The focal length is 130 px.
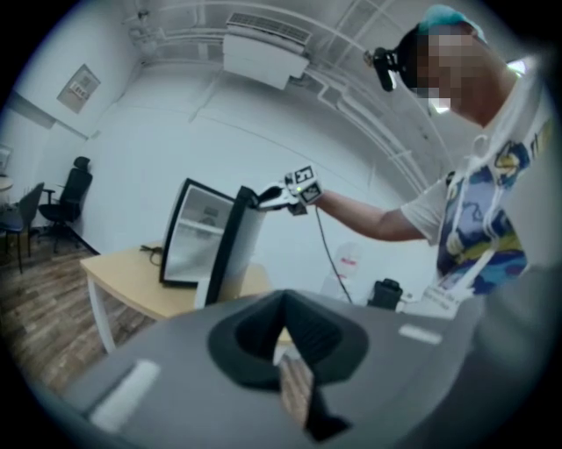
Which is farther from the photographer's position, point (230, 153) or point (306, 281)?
point (306, 281)

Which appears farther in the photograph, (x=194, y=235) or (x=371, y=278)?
(x=371, y=278)

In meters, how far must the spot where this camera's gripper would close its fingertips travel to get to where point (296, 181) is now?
0.280

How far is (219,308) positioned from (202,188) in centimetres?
55.5

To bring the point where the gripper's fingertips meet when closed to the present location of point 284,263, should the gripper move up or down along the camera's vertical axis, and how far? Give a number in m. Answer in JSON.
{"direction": "down", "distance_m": 0.397}

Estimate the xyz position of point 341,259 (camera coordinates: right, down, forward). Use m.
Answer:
(0.746, 0.444, 1.578)

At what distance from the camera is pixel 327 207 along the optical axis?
1.261ft

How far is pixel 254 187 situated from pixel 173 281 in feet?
3.767

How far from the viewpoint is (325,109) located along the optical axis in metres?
1.628

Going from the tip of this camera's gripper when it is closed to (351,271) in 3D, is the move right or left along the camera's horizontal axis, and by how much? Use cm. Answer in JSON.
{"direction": "right", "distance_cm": 84.6}

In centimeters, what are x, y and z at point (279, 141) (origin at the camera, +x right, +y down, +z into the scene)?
(-3.4, -100.6, 145.0)

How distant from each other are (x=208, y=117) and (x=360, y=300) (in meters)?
3.396

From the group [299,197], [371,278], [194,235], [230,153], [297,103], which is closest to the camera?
[299,197]

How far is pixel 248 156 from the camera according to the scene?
135.5cm

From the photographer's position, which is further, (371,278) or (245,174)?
(371,278)

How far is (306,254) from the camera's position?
1.553 metres

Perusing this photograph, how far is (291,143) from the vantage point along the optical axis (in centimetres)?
149.1

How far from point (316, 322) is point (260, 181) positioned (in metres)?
1.457

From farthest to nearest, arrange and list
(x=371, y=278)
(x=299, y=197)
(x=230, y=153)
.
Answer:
1. (x=371, y=278)
2. (x=230, y=153)
3. (x=299, y=197)

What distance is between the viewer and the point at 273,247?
1441mm

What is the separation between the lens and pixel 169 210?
1134 millimetres

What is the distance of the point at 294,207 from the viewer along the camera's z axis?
37.3 centimetres

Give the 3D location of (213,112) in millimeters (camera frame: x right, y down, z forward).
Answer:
(-825, -1347, 1203)

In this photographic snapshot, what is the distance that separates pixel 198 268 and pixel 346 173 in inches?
79.58

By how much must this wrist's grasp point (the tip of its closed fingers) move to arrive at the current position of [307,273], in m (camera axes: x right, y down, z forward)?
(0.304, 0.551, 1.454)

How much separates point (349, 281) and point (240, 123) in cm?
232.9

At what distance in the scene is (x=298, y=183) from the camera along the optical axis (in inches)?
12.98
